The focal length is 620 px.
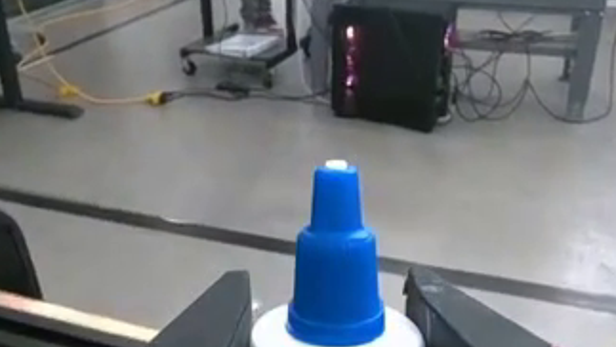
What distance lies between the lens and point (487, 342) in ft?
0.254

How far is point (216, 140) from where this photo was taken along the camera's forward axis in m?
2.423

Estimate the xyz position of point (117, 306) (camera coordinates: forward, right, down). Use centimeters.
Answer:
(153.3, -48.5, 33.7)

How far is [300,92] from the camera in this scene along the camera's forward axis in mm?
2912

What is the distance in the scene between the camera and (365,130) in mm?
2518

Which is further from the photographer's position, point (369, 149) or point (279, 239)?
point (369, 149)

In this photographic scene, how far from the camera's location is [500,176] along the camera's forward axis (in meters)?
2.158

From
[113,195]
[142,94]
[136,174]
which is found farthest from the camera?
[142,94]

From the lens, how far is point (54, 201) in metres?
2.003

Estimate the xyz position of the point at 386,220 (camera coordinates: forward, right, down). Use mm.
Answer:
(1905, 236, 144)

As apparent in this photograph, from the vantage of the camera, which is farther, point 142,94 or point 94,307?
point 142,94

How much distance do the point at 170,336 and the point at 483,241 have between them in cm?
180.5

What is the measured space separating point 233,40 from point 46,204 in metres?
1.467

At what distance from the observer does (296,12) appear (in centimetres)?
331.9

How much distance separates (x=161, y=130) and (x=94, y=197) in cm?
57.7

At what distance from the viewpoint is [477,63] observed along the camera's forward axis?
9.472ft

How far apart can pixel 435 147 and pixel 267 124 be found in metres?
0.684
